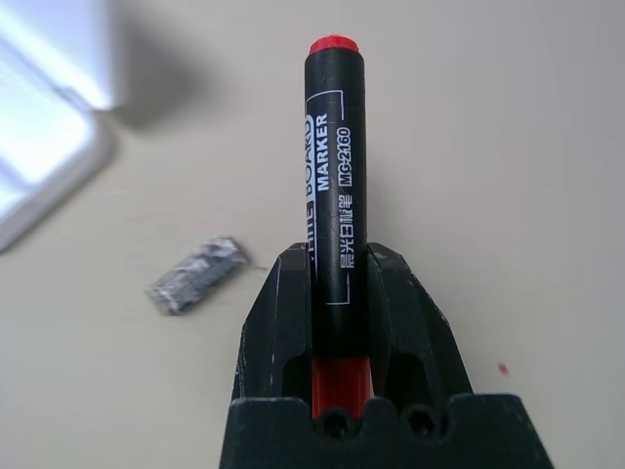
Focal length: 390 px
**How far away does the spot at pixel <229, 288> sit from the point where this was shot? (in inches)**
7.6 in

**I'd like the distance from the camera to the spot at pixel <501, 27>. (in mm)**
256 mm

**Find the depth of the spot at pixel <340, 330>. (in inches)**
4.2 in

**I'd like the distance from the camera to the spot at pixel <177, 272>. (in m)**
0.183 m

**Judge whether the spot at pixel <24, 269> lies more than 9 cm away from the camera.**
yes

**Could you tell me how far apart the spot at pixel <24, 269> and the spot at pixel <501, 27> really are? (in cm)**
31.8 cm

